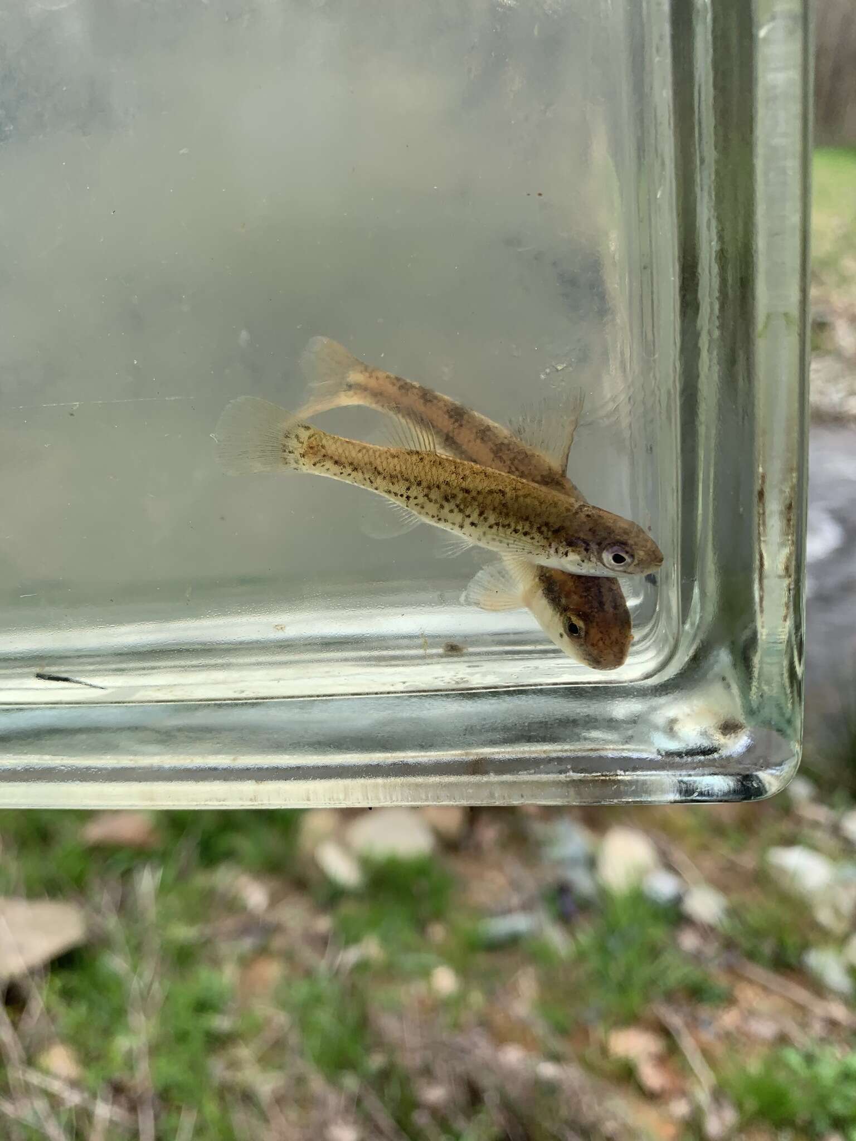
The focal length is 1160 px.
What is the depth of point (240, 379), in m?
0.91
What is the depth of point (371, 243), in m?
0.89
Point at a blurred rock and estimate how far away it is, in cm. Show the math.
Location: (390, 834)
Opposite edges: (345, 832), (433, 837)
Size in pixels = √((433 - 345)² + (837 - 832)²) = 88 px
Physical size ≈ 8.0 cm
Distance = focal length · physical size / size in pixels = 1160 · 8.0 / 88 = 105.5 cm
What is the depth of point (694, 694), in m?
0.70
